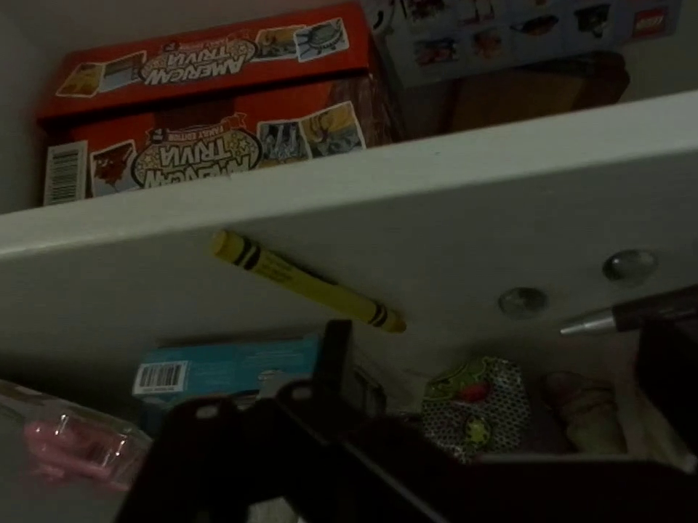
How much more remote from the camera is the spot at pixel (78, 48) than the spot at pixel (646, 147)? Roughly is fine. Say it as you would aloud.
Thirty-three centimetres
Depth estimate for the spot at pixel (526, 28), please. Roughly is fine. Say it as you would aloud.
Thirty-five centimetres
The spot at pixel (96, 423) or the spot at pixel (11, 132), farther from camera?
The spot at pixel (11, 132)
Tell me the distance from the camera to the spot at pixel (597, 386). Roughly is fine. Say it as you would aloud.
Twenty-seven centimetres
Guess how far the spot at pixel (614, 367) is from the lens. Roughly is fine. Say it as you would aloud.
Twenty-five centimetres
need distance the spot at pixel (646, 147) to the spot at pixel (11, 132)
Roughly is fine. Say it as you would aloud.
Forty-five centimetres
